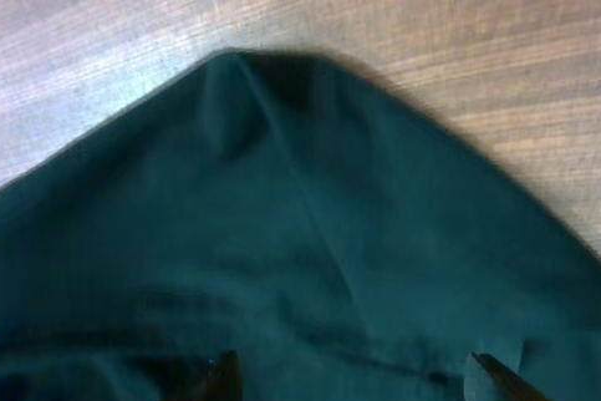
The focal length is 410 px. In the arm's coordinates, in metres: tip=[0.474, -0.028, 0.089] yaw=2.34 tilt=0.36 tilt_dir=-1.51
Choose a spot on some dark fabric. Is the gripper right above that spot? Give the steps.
Dark fabric: at (270, 223)
Spot straight below the gripper: (419, 263)
Offset right in the picture ~ -0.076 m
Offset up in the picture ~ 0.012 m
Picture right, in the arm's axes = (cos(yaw), sin(yaw)) = (cos(2.34), sin(2.34)) = (-0.696, 0.718)
Picture up, in the arm's axes = (-sin(yaw), cos(yaw)) = (-0.718, -0.696)
Move = offset right * picture right + offset up * picture up = -0.076 * (-0.696, 0.718) + 0.012 * (-0.718, -0.696) = (0.044, -0.063) m
New position = tip + move = (0.474, -0.028) + (0.044, -0.063) = (0.518, -0.091) m
Length of the move = sqrt(0.044**2 + (-0.063)**2) = 0.077 m
Lined up (within 0.02 m)? 0.077 >= 0.02, so no
